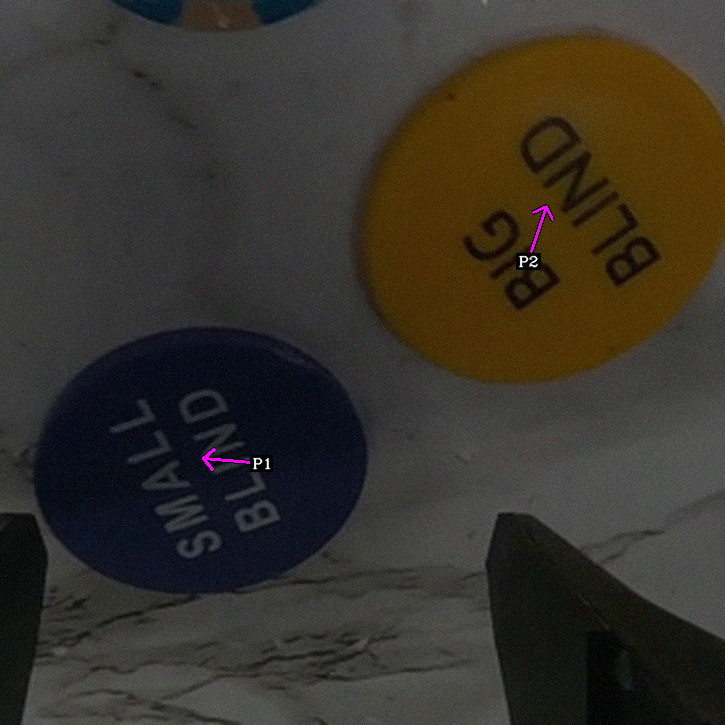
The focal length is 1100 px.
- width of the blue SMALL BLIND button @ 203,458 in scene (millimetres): 47
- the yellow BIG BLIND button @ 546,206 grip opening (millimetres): 49
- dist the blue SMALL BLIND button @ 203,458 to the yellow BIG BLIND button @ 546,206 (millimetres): 58
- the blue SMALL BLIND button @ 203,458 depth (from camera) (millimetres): 156
